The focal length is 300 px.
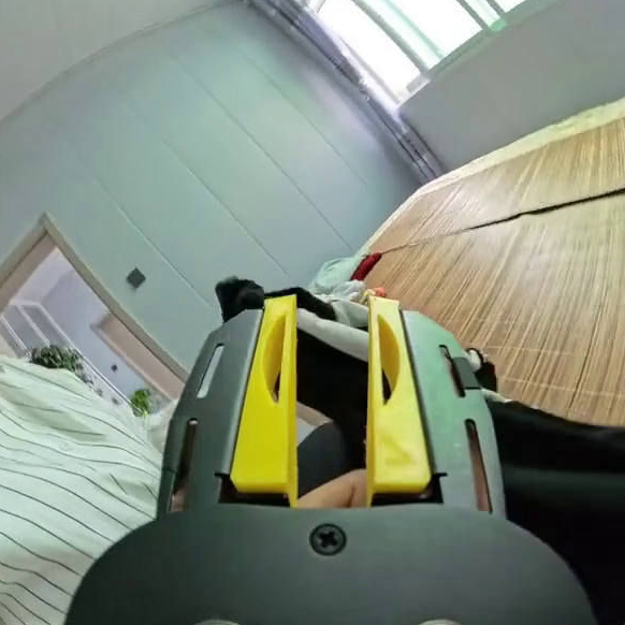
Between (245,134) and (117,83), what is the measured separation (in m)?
1.296

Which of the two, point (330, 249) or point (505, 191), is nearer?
point (505, 191)

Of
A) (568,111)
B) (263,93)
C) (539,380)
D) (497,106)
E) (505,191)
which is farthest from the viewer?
(263,93)

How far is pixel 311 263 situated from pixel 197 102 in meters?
1.724

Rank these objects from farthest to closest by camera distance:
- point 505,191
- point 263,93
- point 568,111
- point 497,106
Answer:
point 263,93, point 497,106, point 568,111, point 505,191

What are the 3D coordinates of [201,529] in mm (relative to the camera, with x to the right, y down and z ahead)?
(-22, 41, 46)

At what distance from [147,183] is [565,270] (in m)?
2.506

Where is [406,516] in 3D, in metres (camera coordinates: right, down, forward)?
(0.017, 0.038, 0.046)

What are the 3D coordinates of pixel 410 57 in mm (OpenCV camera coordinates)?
(820, -2254, 1979)

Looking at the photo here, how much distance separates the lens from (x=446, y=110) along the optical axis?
2.077 m

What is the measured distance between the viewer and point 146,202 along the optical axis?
1.989m

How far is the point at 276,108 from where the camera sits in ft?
7.640

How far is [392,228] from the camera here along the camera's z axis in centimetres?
170.6

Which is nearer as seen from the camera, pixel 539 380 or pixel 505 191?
pixel 539 380

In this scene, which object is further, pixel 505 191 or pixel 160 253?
pixel 160 253

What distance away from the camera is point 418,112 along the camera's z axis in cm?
228.8

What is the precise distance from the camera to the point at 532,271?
586 mm

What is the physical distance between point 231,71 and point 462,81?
2.003m

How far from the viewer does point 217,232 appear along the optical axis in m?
2.178

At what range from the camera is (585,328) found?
0.378 meters

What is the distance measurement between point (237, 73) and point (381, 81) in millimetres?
1389

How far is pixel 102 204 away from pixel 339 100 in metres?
2.343

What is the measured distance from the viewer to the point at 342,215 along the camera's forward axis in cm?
254.3
